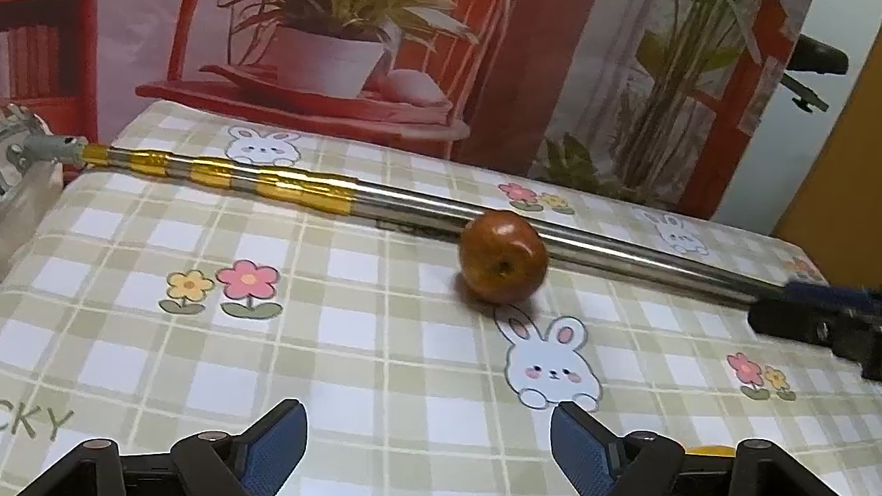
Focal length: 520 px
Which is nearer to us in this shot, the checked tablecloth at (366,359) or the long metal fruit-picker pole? checked tablecloth
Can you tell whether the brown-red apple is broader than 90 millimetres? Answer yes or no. No
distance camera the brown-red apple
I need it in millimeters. 367
